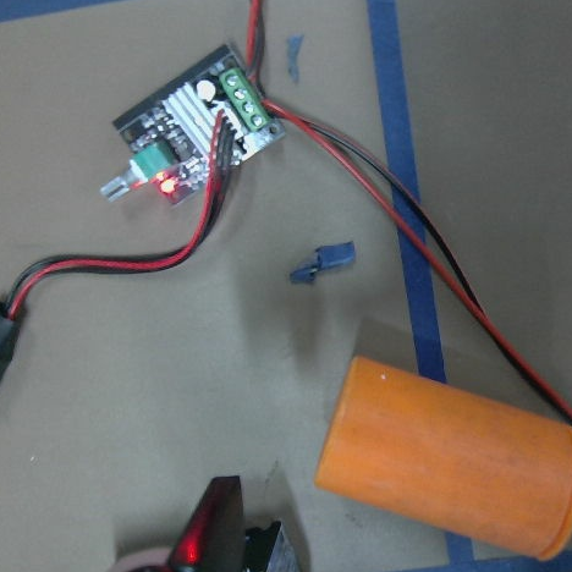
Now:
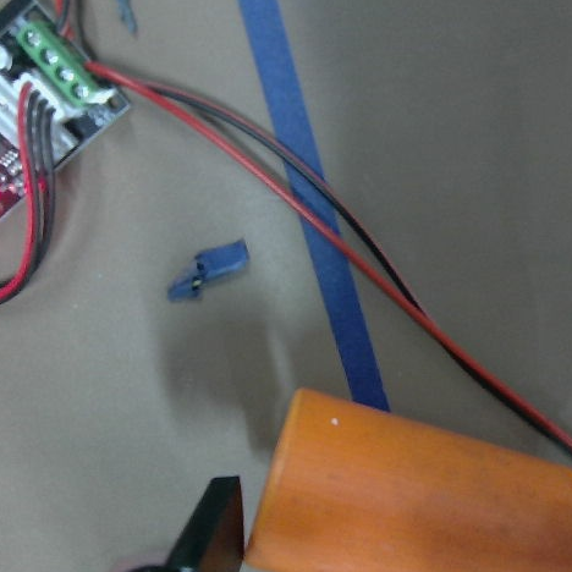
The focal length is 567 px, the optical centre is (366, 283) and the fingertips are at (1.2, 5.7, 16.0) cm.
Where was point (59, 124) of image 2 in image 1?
[236, 141]
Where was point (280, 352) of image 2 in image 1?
[368, 332]
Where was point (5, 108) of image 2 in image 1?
[198, 125]
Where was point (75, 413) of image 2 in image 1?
[204, 361]
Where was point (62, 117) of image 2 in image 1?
[240, 137]
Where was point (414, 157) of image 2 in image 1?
[489, 194]
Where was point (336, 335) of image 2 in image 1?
[413, 323]
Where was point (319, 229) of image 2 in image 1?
[411, 239]
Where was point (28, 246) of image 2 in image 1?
[200, 226]
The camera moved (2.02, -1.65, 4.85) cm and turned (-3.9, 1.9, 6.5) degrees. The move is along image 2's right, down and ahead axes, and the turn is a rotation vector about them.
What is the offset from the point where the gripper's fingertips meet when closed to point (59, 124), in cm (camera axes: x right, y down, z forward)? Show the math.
Match in image 1: (236, 141)
Lens distortion: small
Corrected for the turn = (236, 141) rotated by (3.9, -1.9, -6.5) degrees = (195, 115)
Disparity in x = 195 - 59 = 136 px
Pixels from centre = 195 - 366 = -171 px
Depth = (focal length · move right - pixels from centre · move ahead) / disparity = (567 · 2.02 - (-171) · 4.85) / 136 = (1145.34 - (-829.35)) / 136 = 1974.69 / 136 = 14.5 cm
Right of the camera = (x - centre x) · depth / focal length = (59 - 366) · 14.5 / 567 = -7.9 cm
Down from the camera = (y - centre y) · depth / focal length = (124 - 283) · 14.5 / 567 = -4.1 cm
Offset = (right, down, depth) - fingertips = (-7.9, -4.1, 14.5) - (1.2, 5.7, 16.0) = (-9.1, -9.8, -1.5) cm
Would closing now pinch that exact spot? no
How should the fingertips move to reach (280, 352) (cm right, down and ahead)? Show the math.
Match in image 1: (368, 332)
Lens distortion: small
Corrected for the turn = (368, 332) rotated by (3.9, -1.9, -6.5) degrees = (353, 294)
Disparity in x = 353 - 280 = 73 px
Pixels from centre = 353 - 366 = -13 px
Depth = (focal length · move right - pixels from centre · move ahead) / disparity = (567 · 2.02 - (-13) · 4.85) / 73 = (1145.34 - (-63.05)) / 73 = 1208.39 / 73 = 16.6 cm
Right of the camera = (x - centre x) · depth / focal length = (280 - 366) · 16.6 / 567 = -2.5 cm
Down from the camera = (y - centre y) · depth / focal length = (352 - 283) · 16.6 / 567 = 2.0 cm
Offset = (right, down, depth) - fingertips = (-2.5, 2.0, 16.6) - (1.2, 5.7, 16.0) = (-3.7, -3.7, 0.6) cm
Would closing now pinch that exact spot? no
